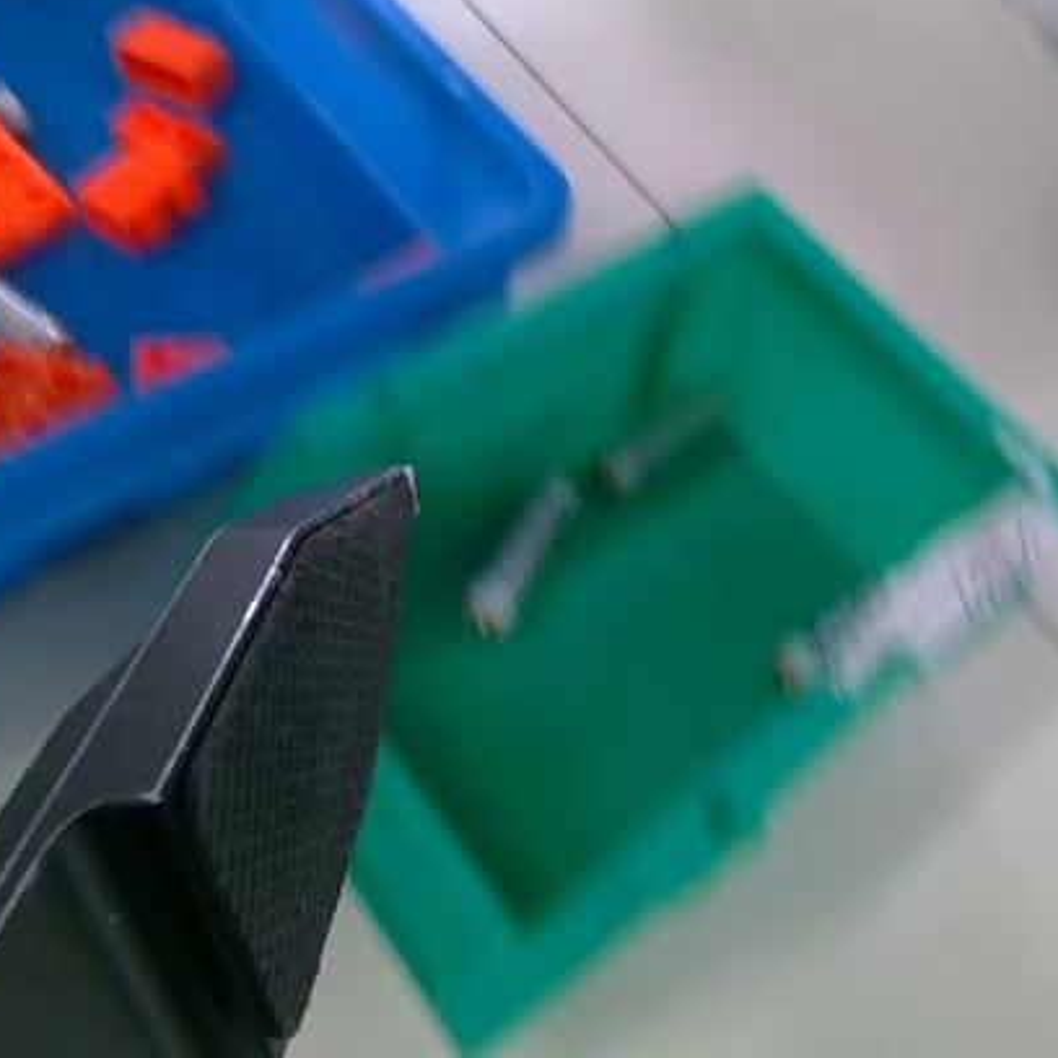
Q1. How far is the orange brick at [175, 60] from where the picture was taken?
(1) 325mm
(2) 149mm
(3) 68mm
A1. 1

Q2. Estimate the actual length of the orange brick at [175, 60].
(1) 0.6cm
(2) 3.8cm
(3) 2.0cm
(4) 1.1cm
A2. 2

